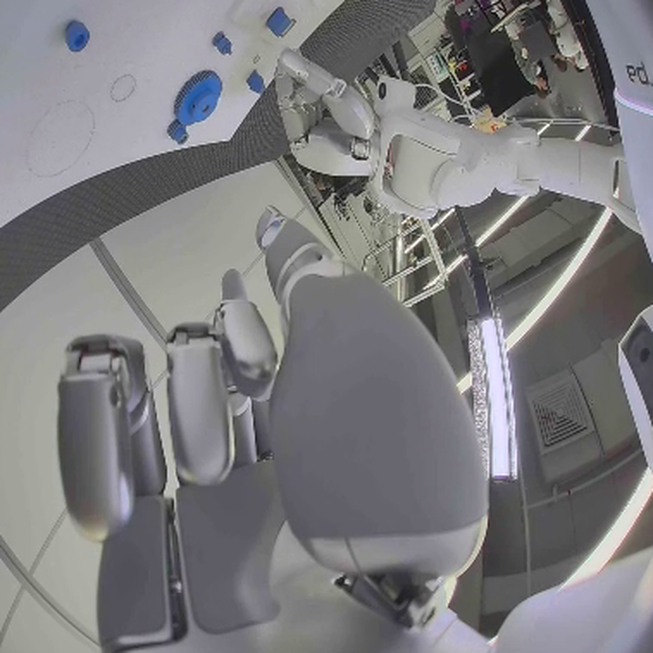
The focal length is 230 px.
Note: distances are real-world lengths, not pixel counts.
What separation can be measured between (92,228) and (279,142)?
0.56m

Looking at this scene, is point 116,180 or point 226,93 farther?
point 226,93

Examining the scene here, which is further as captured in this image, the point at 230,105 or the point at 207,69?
the point at 230,105

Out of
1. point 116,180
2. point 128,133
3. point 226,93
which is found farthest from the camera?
point 226,93

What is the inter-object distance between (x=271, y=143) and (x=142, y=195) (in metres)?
0.41

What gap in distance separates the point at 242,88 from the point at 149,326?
0.94 meters

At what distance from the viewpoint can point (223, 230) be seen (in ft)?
3.50

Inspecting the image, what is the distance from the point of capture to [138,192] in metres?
0.25

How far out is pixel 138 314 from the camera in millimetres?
793

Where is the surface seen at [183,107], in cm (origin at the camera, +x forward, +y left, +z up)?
(18.1, 15.2, 19.7)

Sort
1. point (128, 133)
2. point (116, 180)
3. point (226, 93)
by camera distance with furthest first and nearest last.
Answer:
1. point (226, 93)
2. point (116, 180)
3. point (128, 133)

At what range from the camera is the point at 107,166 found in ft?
0.52

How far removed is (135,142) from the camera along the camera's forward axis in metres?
0.17

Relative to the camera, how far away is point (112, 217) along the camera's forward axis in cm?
23.8

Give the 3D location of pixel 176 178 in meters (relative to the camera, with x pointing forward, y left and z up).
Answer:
(0.324, 0.260, 0.213)

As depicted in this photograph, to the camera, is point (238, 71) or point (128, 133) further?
point (238, 71)

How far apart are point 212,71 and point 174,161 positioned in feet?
0.48

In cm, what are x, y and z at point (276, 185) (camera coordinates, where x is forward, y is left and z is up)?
(124.3, 27.9, 66.4)

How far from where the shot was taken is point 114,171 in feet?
0.57

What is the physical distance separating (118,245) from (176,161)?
0.71 meters

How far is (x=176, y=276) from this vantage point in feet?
3.03

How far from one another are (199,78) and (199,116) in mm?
41

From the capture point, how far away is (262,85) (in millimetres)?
253
